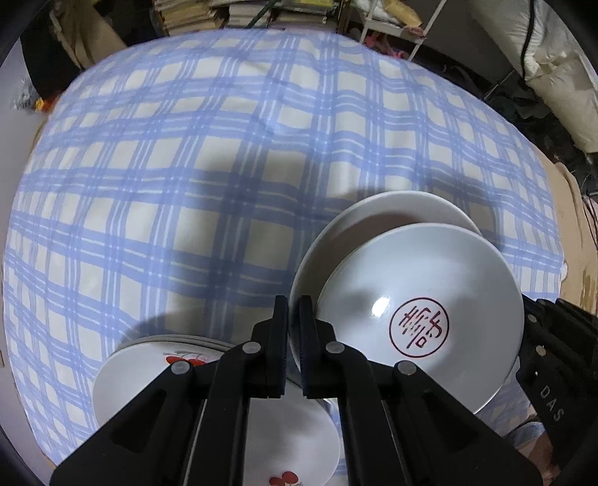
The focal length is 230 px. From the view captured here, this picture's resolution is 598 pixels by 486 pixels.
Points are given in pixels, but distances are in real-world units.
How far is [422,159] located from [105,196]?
0.276 meters

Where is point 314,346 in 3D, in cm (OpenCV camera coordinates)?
(0.7, 3.9, 8.0)

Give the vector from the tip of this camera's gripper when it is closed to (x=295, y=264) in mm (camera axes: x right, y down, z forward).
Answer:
(0, -21, 21)

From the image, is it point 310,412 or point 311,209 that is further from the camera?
point 311,209

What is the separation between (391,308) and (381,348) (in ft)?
0.094

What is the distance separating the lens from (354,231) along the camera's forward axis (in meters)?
0.126

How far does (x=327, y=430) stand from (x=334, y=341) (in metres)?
0.081

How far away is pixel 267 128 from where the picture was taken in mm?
165

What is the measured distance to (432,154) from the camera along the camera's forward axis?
0.174 metres

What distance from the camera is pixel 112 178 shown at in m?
0.146

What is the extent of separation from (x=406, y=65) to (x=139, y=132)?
0.313 meters

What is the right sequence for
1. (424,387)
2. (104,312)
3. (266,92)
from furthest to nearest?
(266,92) > (104,312) > (424,387)

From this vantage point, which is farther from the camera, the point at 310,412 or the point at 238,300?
the point at 238,300

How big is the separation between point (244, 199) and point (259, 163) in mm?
30

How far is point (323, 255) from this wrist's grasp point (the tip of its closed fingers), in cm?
3.3

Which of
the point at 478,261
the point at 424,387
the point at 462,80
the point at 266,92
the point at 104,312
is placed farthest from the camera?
the point at 462,80

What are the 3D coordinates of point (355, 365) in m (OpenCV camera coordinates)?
(0.020, 0.041, 0.068)

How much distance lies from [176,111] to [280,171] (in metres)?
0.117

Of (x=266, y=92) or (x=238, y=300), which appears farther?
(x=266, y=92)

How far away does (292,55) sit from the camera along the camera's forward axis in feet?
0.591

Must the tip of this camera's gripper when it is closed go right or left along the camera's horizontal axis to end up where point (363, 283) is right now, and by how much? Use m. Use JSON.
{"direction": "right", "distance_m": 0.037}

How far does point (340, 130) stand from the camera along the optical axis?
17.0cm

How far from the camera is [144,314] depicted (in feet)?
0.443

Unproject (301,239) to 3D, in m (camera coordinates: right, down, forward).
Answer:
(0.004, -0.002, 0.153)

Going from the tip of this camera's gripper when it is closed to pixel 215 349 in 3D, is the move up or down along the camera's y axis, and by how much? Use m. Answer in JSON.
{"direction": "down", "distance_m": 0.024}

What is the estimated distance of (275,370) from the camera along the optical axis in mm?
70

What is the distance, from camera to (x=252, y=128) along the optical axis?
0.162 metres
